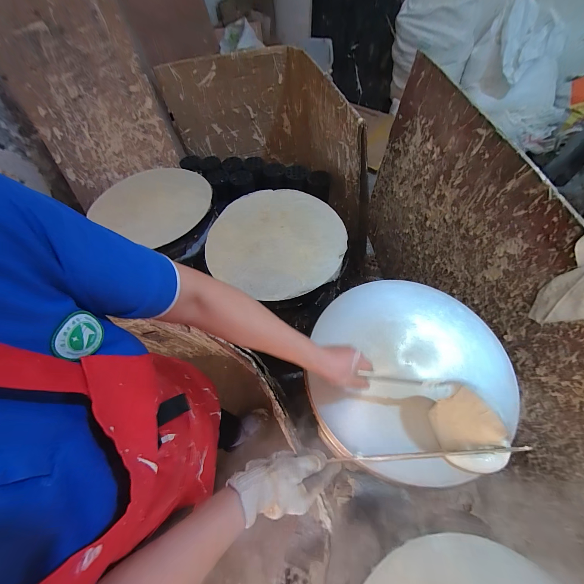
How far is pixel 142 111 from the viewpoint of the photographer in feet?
3.830

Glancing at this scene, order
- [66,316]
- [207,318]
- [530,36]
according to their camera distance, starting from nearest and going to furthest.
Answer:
[66,316] → [207,318] → [530,36]

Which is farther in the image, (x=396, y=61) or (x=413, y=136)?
(x=396, y=61)

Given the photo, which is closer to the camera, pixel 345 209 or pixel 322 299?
pixel 322 299

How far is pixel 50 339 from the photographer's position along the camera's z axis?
0.682ft

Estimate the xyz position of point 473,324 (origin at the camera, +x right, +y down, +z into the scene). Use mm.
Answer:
(372, 66, 516)

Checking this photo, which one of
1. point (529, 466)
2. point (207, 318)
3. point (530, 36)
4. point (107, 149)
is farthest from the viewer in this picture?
point (530, 36)

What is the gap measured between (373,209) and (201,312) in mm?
1389

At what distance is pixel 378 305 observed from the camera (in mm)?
568

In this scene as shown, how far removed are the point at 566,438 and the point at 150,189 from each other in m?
1.242

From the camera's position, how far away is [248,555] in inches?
40.29

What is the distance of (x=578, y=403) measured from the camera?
0.509 m

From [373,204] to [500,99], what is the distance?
1484 mm

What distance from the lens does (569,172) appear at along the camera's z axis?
187.5cm

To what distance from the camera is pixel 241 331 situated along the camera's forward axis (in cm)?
36.8

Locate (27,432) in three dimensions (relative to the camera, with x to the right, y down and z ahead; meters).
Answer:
(-0.198, 0.105, 0.189)

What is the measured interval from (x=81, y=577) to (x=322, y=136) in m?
1.402

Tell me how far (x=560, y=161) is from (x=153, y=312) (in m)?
2.843

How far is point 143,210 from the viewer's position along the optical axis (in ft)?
2.458

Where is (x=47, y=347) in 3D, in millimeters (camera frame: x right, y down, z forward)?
(-200, 45, 207)

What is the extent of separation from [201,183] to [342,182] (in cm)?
65.2

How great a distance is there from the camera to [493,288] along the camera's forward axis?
0.694 metres

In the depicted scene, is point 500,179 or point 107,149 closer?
point 500,179
